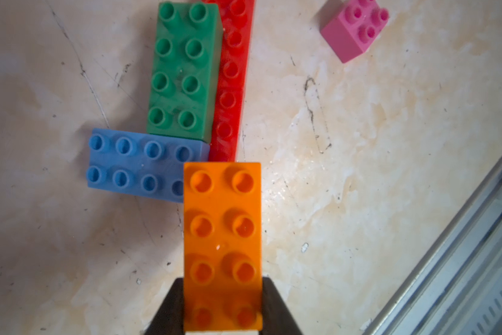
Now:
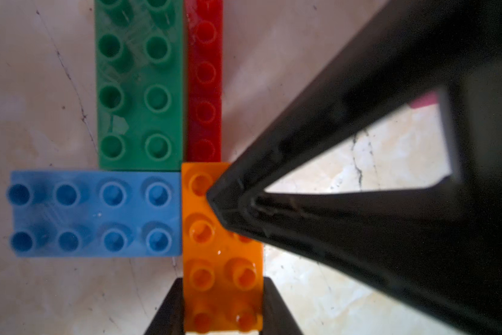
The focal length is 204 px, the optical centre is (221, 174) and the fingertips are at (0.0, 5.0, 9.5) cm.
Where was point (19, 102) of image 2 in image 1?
[17, 57]
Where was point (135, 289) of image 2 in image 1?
[142, 222]
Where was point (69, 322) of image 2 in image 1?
[83, 258]
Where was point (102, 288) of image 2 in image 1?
[111, 224]
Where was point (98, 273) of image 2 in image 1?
[107, 211]
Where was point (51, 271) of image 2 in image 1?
[62, 213]
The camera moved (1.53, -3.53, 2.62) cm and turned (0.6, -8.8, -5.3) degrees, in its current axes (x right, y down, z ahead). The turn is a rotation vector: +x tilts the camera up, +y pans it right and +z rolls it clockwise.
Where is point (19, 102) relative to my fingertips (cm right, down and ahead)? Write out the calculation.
Match in image 1: (17, 57)
Lens distortion: small
Without the rotation = (17, 57) rotated by (-0.6, 8.8, 5.3) degrees = (82, 59)
Parallax in x = 82 - 19 = 63 px
Pixels from centre = 82 - 221 = -139 px
Depth = (focal length * move right - pixels from centre * move ahead) / parallax = (204 * 1.53 - (-139) * 2.62) / 63 = (312.12 - (-364.18)) / 63 = 676.3 / 63 = 10.7 cm
Right of the camera: about -10.6 cm
Down from the camera: about -3.6 cm
Offset = (right, down, depth) - fingertips = (-10.6, -3.6, 10.7) - (0.0, 5.0, 9.5) = (-10.6, -8.6, 1.2) cm
Between the fingers? no
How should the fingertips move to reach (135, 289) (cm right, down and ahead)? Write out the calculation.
Match in image 1: (142, 222)
Lens distortion: small
Without the rotation = (142, 222) rotated by (-0.6, 8.8, 5.3) degrees = (172, 216)
Parallax in y = 216 - 289 = -73 px
Pixels from centre = 216 - 174 = 42 px
Depth = (focal length * move down - pixels from centre * move ahead) / parallax = (204 * (-3.53) - 42 * 2.62) / (-73) = (-720.12 - 110.04) / (-73) = -830.16 / (-73) = 11.4 cm
Right of the camera: about -4.8 cm
Down from the camera: about 6.1 cm
Offset = (right, down, depth) - fingertips = (-4.8, 6.1, 11.4) - (0.0, 5.0, 9.5) = (-4.8, 1.1, 1.9) cm
Between the fingers? maybe
